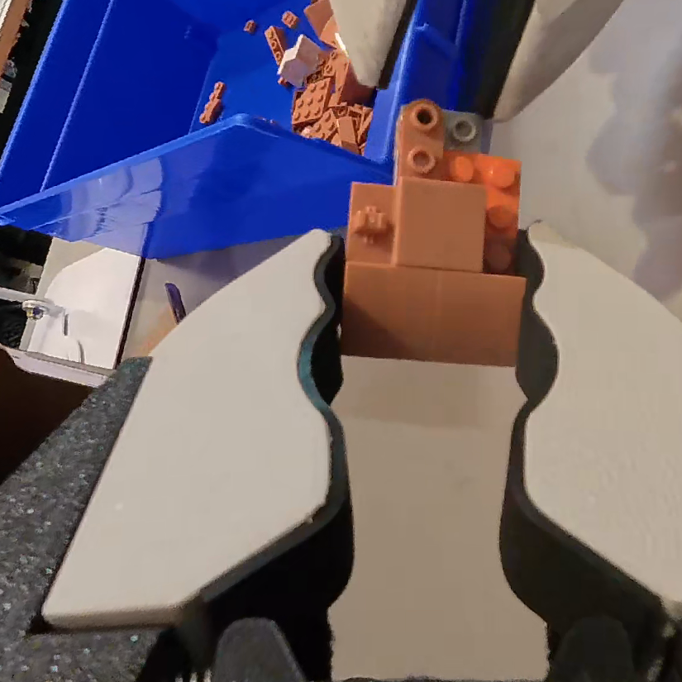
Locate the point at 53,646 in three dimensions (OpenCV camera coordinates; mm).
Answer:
(-25, 27, 66)

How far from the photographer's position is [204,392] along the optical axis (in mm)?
91

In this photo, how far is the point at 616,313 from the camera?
0.096 meters

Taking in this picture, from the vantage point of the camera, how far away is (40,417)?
17.24 inches

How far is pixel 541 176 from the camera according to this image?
0.246 m

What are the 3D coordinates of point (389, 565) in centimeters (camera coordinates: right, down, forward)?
(2.0, 8.1, 25.3)

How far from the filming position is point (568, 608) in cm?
7.1

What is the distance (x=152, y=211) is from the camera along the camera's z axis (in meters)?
0.351

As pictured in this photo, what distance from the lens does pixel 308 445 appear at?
0.269 feet

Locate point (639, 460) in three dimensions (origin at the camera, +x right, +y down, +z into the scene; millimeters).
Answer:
(35, 13, 75)

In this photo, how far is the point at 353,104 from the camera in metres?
0.337

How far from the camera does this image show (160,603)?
0.223 ft
